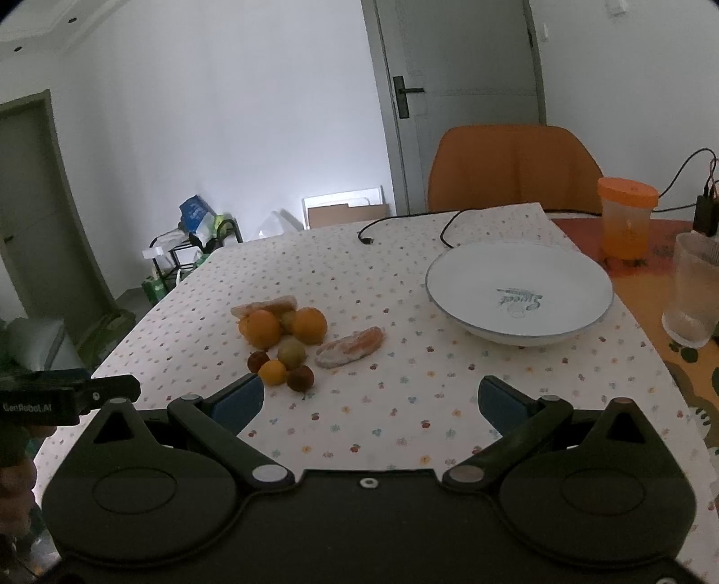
Q1. What's the distance from my viewpoint to point <476, 84>?
A1. about 1.40 m

Q2. What's the distance from my viewpoint to point <308, 58>?
A2. about 1.42 m

Q3. What's the distance from my viewpoint to point <87, 236>?
A3. about 2.10 m

Q4. What's the distance from my viewpoint to point <499, 321>?
A4. about 0.32 m

Q5. What's the distance from my viewpoint to point <191, 343>?
A5. about 0.39 m

Q6. What's the distance from my viewpoint to point <136, 224>?
A6. about 2.03 m

